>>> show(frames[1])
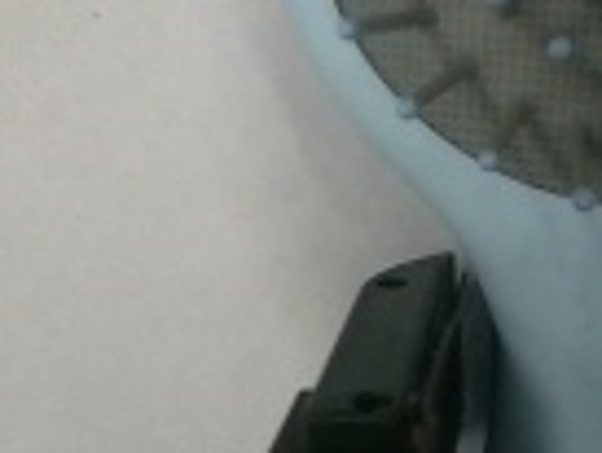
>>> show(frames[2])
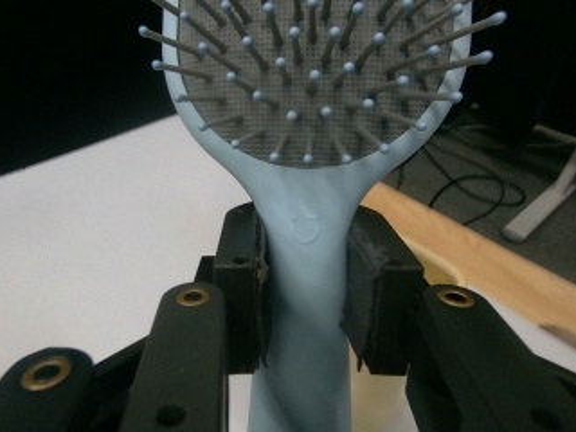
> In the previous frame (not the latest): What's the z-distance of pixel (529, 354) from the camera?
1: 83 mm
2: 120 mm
1
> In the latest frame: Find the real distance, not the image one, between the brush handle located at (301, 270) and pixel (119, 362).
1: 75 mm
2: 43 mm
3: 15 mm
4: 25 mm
2
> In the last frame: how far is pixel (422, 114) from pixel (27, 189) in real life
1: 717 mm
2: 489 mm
2
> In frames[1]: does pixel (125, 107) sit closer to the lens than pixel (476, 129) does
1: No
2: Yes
1
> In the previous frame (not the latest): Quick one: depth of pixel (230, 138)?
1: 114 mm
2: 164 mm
1
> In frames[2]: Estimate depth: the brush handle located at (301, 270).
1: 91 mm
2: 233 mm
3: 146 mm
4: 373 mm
1
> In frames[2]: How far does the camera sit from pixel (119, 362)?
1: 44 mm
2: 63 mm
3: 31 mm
2
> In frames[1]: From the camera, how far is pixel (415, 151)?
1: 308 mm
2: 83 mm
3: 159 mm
2
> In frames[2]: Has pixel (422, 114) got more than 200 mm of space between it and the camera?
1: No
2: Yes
1
